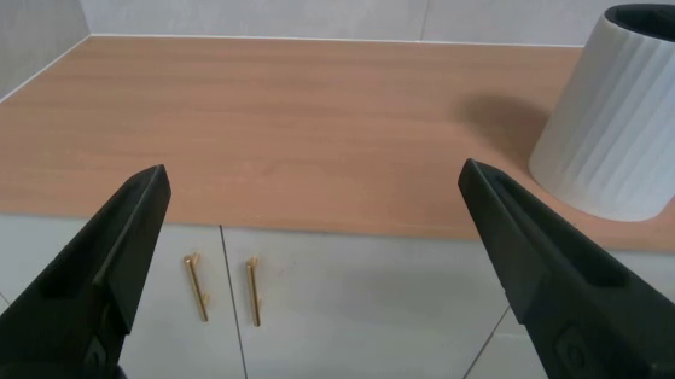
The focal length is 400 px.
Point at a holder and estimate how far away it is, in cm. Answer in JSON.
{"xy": [614, 110], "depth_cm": 39.4}
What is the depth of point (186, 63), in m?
0.80
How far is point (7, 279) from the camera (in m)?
0.61
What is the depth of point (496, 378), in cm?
72.1
